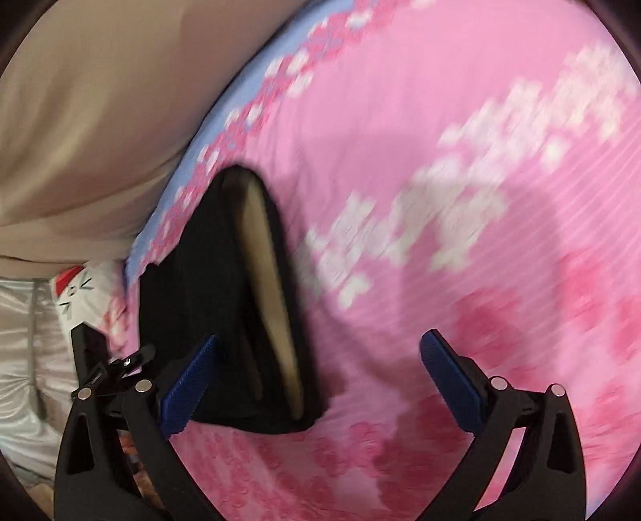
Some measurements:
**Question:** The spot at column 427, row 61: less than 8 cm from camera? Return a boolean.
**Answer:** False

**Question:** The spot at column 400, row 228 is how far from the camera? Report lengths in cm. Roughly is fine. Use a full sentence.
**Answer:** Relative to the camera, the spot at column 400, row 228 sits at a depth of 14 cm.

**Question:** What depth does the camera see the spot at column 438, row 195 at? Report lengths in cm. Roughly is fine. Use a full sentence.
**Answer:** The camera's distance to the spot at column 438, row 195 comes out to 13 cm.

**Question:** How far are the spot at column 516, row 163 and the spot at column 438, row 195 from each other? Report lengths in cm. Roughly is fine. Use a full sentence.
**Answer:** The estimated distance from the spot at column 438, row 195 to the spot at column 516, row 163 is 6 cm.

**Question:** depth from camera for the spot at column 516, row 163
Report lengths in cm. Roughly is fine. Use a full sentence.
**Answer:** Measured from the camera, the spot at column 516, row 163 is 10 cm away.

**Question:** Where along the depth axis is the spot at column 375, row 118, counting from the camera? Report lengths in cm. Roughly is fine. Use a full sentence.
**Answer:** Looking through the camera, the spot at column 375, row 118 is about 17 cm away.

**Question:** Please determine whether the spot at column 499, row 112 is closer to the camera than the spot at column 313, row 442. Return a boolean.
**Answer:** True

